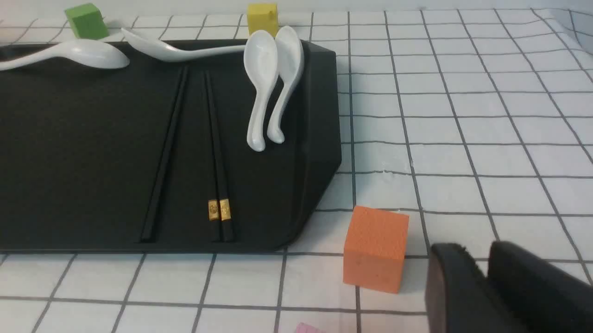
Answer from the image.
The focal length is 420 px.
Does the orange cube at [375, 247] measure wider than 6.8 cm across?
No.

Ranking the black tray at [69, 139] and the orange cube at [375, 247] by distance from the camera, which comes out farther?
The black tray.

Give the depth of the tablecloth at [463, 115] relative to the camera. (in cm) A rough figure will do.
38 cm.

